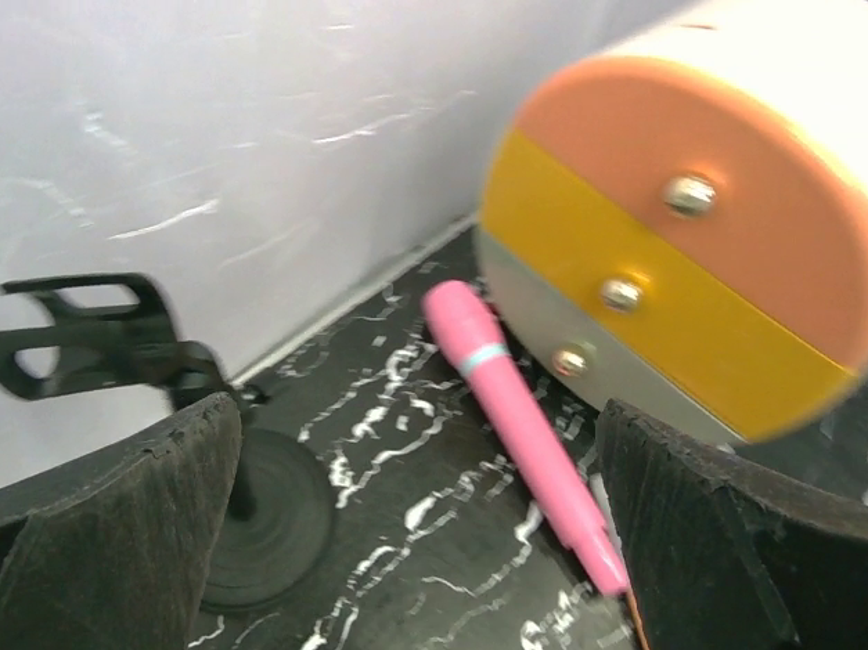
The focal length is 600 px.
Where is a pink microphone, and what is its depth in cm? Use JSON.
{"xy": [468, 335], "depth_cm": 42.5}
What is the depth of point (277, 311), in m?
0.437
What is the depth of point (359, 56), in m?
0.332
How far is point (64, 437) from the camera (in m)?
0.345
